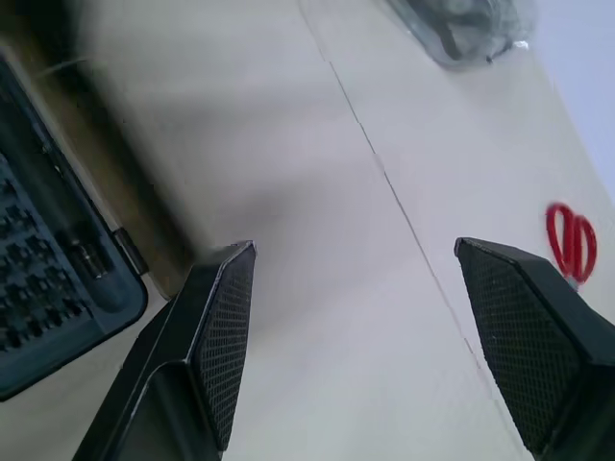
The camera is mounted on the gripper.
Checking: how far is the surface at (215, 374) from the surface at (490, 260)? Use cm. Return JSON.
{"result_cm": 6.2}

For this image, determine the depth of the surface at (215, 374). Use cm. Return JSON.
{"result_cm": 6.7}

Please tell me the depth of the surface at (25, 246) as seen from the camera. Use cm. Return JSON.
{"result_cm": 18.6}

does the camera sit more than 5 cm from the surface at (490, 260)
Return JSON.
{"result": true}

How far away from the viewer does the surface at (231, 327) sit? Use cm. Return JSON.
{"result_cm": 7.6}

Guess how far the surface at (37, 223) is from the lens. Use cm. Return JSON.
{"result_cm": 19.1}

